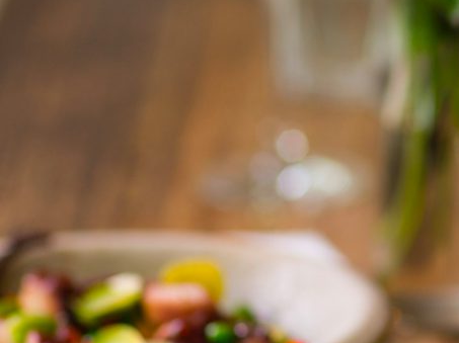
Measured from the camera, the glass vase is 37 inches away.
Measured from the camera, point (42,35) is 56 inches away.
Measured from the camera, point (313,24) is 46 inches away.
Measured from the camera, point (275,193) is 43 inches away.
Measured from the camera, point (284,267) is 34 inches away.
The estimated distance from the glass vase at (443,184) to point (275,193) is 7 inches.
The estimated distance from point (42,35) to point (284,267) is 24 inches.
